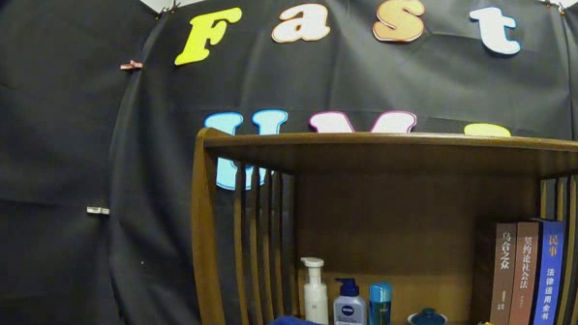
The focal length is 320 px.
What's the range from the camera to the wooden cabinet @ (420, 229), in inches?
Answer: 23.0 inches
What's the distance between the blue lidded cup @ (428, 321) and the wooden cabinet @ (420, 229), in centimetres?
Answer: 21.7 centimetres
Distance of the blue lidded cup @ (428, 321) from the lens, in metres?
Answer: 0.451 metres
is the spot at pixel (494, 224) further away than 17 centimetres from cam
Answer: yes
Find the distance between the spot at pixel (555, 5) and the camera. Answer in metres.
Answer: 0.935 metres
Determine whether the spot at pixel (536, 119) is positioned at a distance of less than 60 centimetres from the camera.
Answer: no
